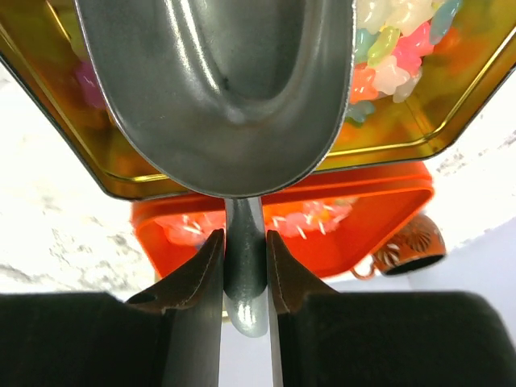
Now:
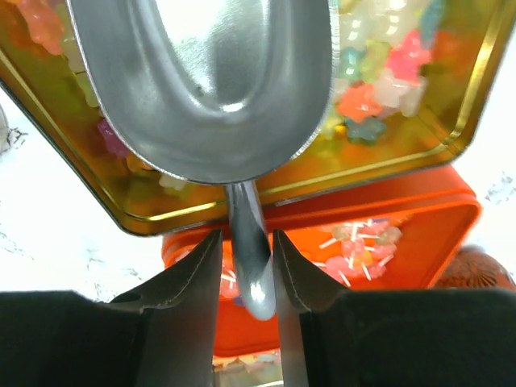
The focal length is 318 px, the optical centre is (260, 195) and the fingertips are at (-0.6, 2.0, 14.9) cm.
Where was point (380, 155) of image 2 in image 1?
[364, 138]
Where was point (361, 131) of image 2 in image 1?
[353, 112]
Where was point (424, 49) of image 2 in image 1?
[431, 43]
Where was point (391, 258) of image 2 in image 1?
[346, 216]
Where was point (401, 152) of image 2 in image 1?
[383, 138]
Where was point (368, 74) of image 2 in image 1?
[374, 59]
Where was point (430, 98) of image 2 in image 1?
[421, 88]
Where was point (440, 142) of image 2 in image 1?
[422, 134]
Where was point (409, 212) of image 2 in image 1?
[374, 195]
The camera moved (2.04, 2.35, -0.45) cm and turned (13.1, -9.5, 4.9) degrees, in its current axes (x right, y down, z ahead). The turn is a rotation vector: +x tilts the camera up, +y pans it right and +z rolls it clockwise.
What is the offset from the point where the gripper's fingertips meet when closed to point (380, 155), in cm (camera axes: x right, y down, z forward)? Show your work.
Match in image 1: (364, 138)
Lens distortion: small
Without the rotation = (364, 138) rotated by (-13.1, 9.5, -4.9) degrees = (421, 199)
Shift in y = 199 - 155 = 44 px
Pixels from centre = 199 - 195 = 4 px
Depth = (focal length * move down - pixels from centre * move ahead) / shift = (318 * 2.35 - 4 * (-0.45)) / 44 = (747.3 - (-1.8)) / 44 = 749.1 / 44 = 17.0 cm
Right of the camera = (x - centre x) * depth / focal length = (380 - 260) * 17.0 / 318 = 6.4 cm
Down from the camera = (y - centre y) * depth / focal length = (155 - 195) * 17.0 / 318 = -2.1 cm
Offset = (right, down, depth) - fingertips = (6.4, -2.1, 17.0) - (-0.6, 2.0, 14.9) = (7.0, -4.1, 2.1) cm
Would closing now pinch that exact spot? no
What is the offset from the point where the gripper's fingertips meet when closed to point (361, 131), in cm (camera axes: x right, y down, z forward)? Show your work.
Match in image 1: (353, 112)
Lens distortion: small
Without the rotation = (353, 112) rotated by (-13.1, 9.5, -4.9) degrees = (404, 174)
Shift in x = 404 - 361 = 43 px
Pixels from centre = 404 - 260 = 144 px
Depth = (focal length * move right - pixels from centre * move ahead) / shift = (318 * 2.04 - 144 * (-0.45)) / 43 = (648.72 - (-64.8)) / 43 = 713.52 / 43 = 16.6 cm
Right of the camera = (x - centre x) * depth / focal length = (361 - 260) * 16.6 / 318 = 5.3 cm
Down from the camera = (y - centre y) * depth / focal length = (131 - 195) * 16.6 / 318 = -3.3 cm
Offset = (right, down, depth) - fingertips = (5.3, -3.3, 16.6) - (-0.6, 2.0, 14.9) = (5.9, -5.3, 1.7) cm
Would closing now pinch that exact spot? no
